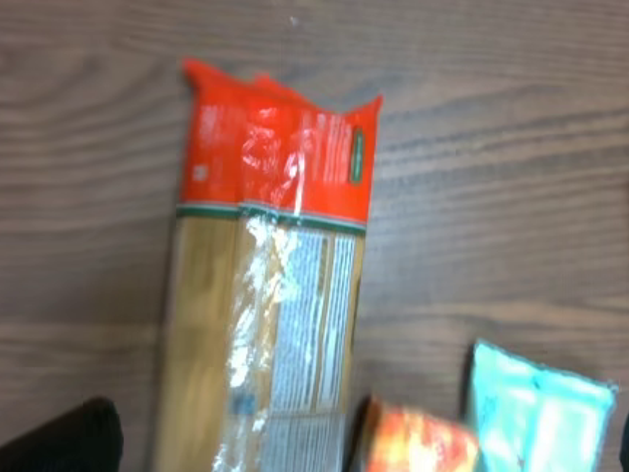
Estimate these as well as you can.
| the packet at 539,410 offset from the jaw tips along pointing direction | 108 millimetres |
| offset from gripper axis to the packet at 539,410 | right by 88 millimetres, down by 100 millimetres |
